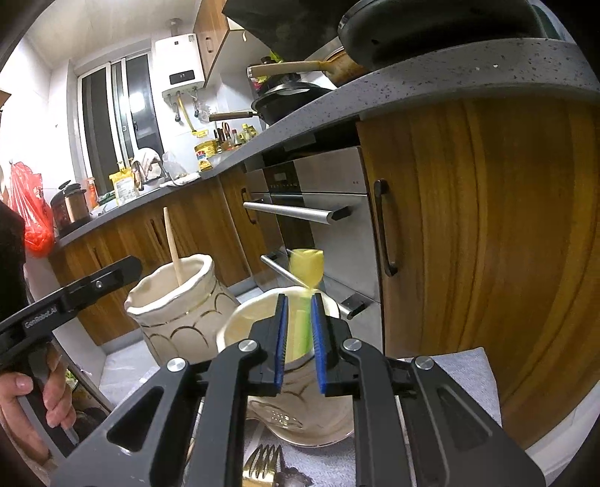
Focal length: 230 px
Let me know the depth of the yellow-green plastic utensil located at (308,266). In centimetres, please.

16 centimetres.

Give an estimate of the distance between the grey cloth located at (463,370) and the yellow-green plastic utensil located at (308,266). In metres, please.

0.19 metres.

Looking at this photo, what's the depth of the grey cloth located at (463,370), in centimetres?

16 centimetres.

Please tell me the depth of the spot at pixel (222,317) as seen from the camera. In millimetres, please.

151 millimetres.

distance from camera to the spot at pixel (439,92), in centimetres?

15 centimetres.

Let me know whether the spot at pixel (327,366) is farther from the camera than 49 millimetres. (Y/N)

Y.

